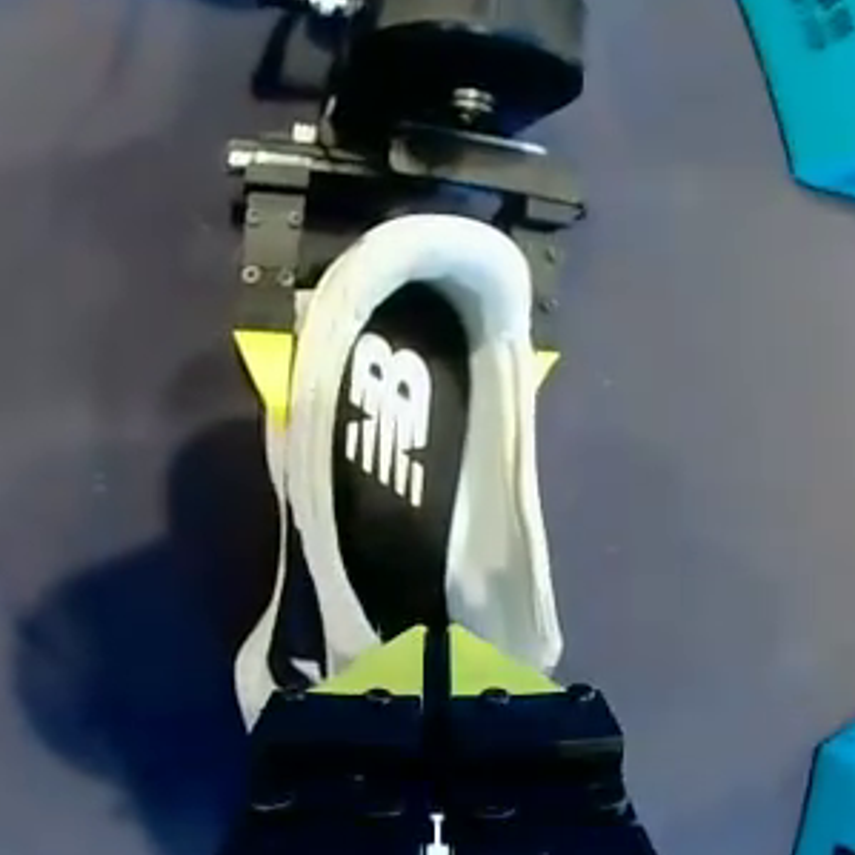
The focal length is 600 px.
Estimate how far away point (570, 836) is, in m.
0.06
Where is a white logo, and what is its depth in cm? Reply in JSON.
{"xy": [390, 384], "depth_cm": 21.7}
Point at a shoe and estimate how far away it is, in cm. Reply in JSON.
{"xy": [404, 470], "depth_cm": 21.9}
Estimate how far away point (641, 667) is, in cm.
29.0
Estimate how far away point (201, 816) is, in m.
0.23
